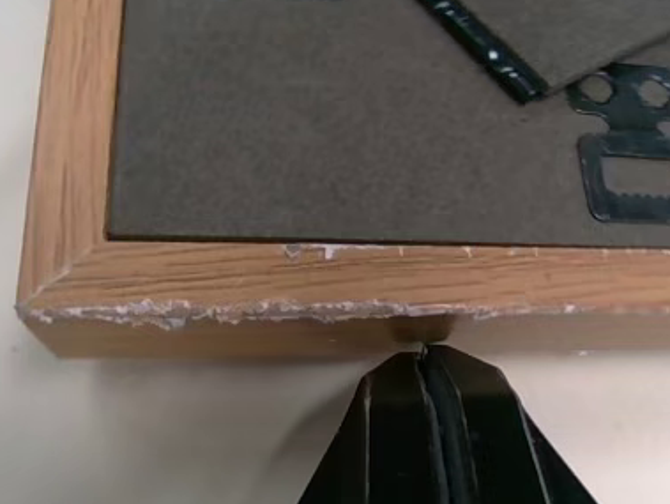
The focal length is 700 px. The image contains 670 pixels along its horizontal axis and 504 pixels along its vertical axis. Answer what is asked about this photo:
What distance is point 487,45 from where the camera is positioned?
0.102 metres

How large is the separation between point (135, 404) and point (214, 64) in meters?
0.050

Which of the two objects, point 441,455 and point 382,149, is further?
point 382,149

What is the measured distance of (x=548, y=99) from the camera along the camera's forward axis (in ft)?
0.328

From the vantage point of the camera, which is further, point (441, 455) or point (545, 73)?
point (545, 73)

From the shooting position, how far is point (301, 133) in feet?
0.300

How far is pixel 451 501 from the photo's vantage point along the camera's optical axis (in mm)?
63

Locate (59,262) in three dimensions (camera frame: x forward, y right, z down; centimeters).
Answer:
(8.0, -3.1, 0.1)

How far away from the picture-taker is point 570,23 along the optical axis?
10.5cm

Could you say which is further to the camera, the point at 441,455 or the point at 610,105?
the point at 610,105

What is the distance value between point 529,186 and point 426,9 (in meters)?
0.031

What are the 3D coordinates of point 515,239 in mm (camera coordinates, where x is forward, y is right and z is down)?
(90, 24, -2)

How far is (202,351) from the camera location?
0.086 meters

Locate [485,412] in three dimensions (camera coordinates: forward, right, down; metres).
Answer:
(0.071, 0.016, 0.017)

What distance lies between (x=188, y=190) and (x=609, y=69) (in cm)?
6.5

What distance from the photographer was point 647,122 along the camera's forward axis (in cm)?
10.1

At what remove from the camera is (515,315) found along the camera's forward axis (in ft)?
0.277

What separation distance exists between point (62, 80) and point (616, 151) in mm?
75

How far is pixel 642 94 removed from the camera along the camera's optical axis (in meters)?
0.104

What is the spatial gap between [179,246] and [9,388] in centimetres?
4.2
